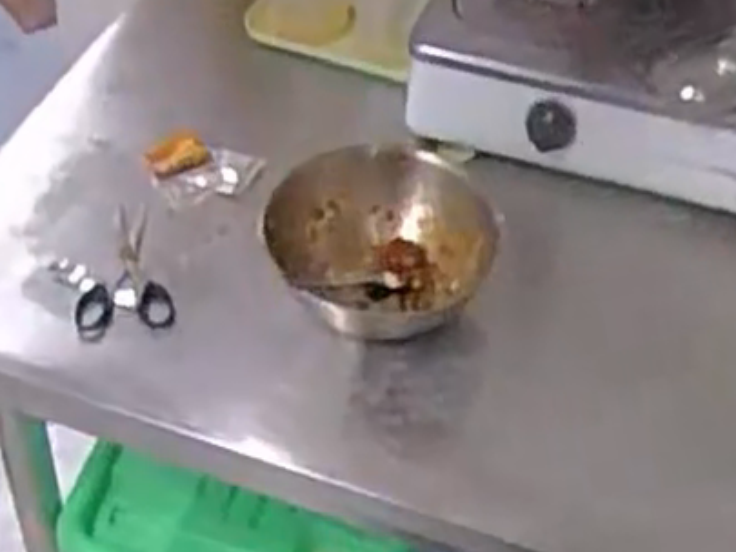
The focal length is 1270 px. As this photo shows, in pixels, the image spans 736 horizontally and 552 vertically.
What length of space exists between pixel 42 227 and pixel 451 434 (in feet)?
1.302

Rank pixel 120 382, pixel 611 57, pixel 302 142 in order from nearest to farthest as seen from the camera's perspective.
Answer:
1. pixel 120 382
2. pixel 611 57
3. pixel 302 142

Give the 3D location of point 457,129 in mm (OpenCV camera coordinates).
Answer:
(82, -135, 1169)

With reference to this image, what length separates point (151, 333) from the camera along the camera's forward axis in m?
1.031

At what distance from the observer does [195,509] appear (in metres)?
1.260

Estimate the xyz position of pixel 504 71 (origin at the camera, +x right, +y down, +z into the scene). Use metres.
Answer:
(0.120, -0.180, 1.111)

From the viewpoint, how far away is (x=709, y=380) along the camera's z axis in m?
1.096

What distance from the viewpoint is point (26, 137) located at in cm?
113.7

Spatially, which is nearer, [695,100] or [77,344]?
[77,344]

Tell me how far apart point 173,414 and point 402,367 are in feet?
0.598

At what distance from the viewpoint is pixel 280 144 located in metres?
1.585

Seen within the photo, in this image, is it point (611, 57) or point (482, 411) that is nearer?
point (482, 411)

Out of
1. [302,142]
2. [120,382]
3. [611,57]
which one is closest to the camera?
[120,382]

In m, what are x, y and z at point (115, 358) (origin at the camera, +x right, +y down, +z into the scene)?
(-0.201, 0.065, 1.016)

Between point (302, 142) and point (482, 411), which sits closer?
point (482, 411)

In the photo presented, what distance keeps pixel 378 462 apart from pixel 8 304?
1.091 feet

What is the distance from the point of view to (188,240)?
107.3 cm

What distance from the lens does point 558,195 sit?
1.179m

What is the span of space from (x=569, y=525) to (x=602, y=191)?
0.330m

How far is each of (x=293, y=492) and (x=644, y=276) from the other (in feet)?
1.257

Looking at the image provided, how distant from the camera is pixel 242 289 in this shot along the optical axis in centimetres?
101.3

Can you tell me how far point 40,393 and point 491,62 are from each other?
47.4 cm

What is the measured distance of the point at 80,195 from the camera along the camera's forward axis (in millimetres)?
1125
